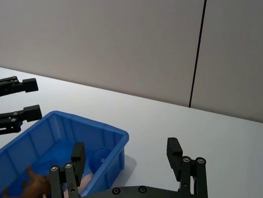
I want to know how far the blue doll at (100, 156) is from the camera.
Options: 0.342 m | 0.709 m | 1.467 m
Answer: 0.342 m
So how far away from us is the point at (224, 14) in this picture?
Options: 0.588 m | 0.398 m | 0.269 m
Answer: 0.398 m
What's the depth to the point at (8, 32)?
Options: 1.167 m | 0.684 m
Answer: 0.684 m
